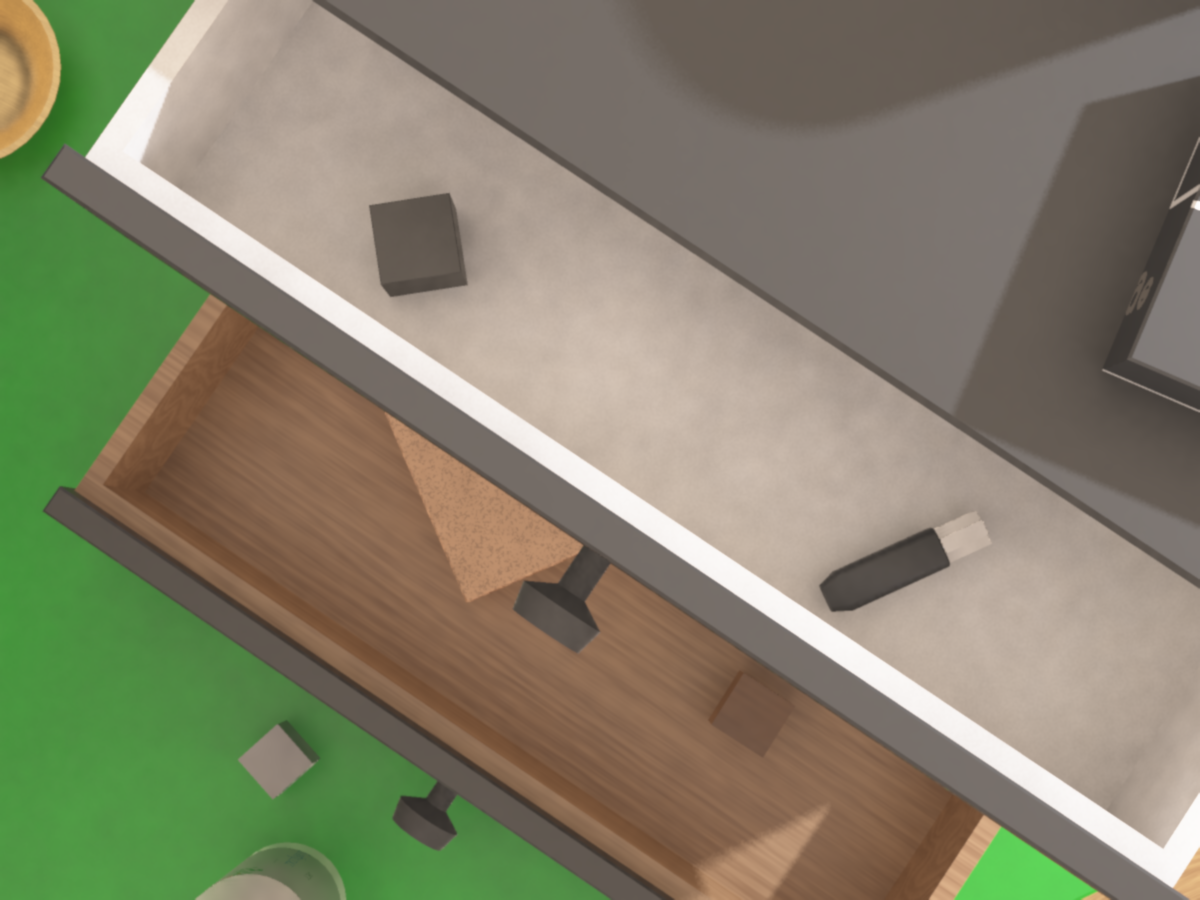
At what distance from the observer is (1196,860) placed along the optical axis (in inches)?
59.96

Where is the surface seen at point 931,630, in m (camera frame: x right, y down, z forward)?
(0.107, 0.058, 0.586)

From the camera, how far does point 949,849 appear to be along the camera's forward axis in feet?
2.38

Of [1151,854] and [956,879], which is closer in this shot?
[1151,854]

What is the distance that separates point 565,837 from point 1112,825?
0.800ft

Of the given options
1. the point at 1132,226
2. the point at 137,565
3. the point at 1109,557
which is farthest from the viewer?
the point at 137,565

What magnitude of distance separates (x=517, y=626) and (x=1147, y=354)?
374mm

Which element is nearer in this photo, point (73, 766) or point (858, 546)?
point (858, 546)

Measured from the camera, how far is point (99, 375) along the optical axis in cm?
80.7

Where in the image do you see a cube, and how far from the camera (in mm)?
(751, 713), 755 mm

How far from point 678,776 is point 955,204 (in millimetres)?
353

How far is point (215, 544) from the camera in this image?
77.3 cm

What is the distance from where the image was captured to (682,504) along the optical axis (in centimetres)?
58.9

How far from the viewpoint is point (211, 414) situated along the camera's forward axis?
790 mm

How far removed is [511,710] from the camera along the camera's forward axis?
2.561 feet

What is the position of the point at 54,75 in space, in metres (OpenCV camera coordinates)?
(-0.237, -0.163, 0.790)

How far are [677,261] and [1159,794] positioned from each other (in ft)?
0.73

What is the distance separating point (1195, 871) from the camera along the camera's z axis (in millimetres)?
1522
